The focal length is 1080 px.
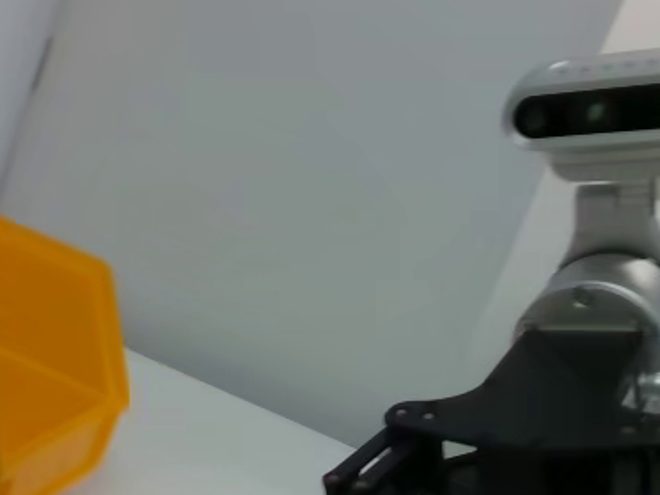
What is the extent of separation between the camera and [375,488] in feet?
1.333

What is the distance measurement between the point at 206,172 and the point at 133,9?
13.9 centimetres

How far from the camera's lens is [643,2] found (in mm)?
2531

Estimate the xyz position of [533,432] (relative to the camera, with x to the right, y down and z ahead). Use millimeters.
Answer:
(73, 67, 396)

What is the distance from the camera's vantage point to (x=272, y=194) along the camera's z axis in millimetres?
847

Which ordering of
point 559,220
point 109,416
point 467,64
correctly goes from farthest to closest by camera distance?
point 559,220 > point 467,64 > point 109,416

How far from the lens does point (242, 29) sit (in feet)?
2.761

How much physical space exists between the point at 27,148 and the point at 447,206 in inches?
13.37

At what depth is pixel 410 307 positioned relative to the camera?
842 millimetres

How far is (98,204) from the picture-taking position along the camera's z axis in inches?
34.02

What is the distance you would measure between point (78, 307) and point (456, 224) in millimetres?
390

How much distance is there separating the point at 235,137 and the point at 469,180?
0.182 metres

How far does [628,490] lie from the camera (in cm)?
36.1

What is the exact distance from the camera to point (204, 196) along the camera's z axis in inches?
33.61

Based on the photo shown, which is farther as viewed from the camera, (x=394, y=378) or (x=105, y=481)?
(x=394, y=378)

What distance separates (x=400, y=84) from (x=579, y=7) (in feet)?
0.444

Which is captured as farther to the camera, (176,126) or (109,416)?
(176,126)

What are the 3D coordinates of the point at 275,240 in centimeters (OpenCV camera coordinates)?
(-4.2, -0.6, 84.9)

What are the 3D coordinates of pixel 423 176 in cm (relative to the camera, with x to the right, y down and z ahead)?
(7.0, -5.3, 83.3)

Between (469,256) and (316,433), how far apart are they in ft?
0.582

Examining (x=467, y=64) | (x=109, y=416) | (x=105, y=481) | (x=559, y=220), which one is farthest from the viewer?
(x=559, y=220)

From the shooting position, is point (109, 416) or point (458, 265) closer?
point (109, 416)

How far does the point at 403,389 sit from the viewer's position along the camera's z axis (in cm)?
84.7
